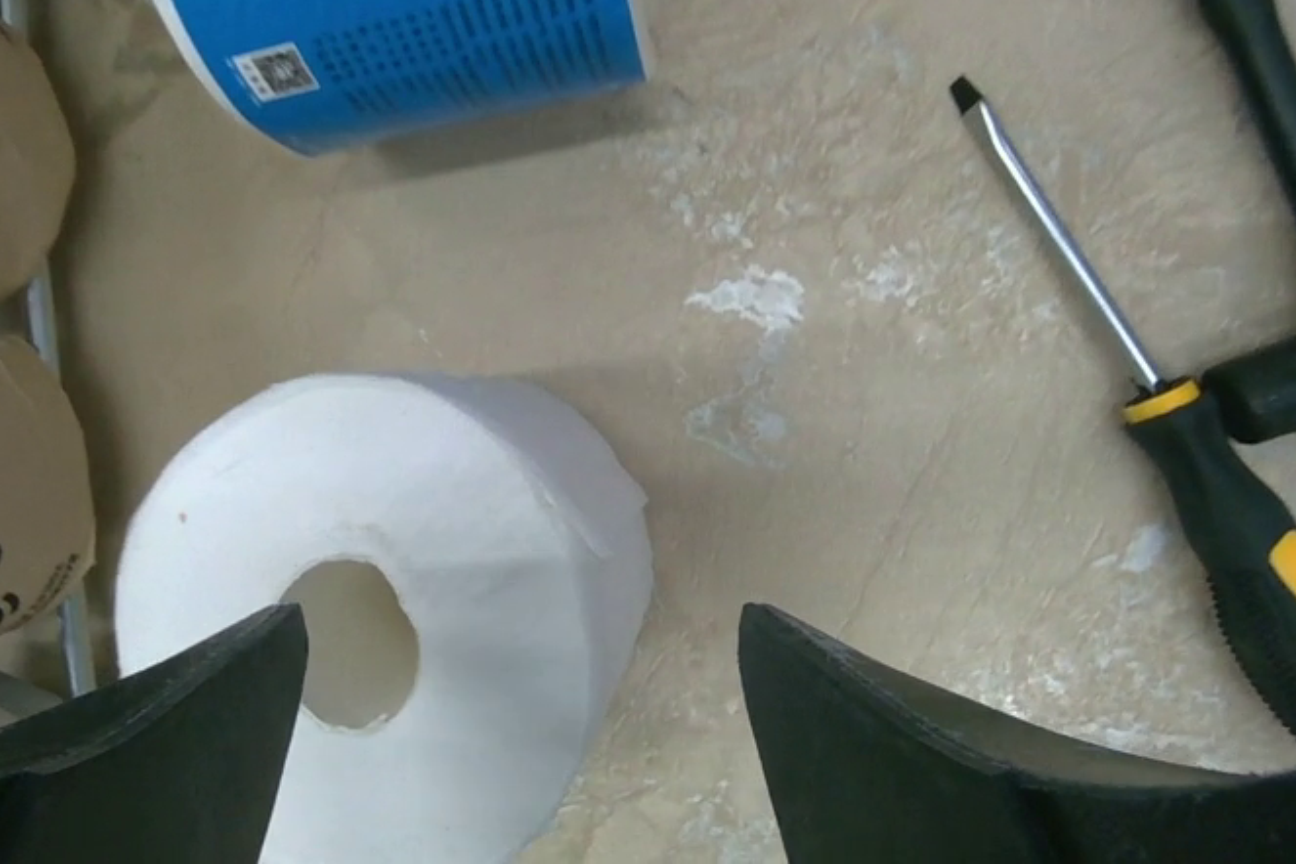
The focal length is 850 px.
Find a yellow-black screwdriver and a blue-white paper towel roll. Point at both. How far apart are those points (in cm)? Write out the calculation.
Yellow-black screwdriver: at (1273, 579), depth ≈ 20.2 cm
Blue-white paper towel roll: at (362, 34), depth ≈ 18.7 cm
Offset in the image plane ≈ 24.9 cm
Depth offset = 20.2 − 18.7 = 1.5 cm
Distance = √(offset in the image plane² + depth offset²) = √(24.9² + 1.5²) = 24.9 cm
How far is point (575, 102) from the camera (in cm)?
26.3
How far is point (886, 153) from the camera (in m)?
0.242
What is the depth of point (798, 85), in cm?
24.7
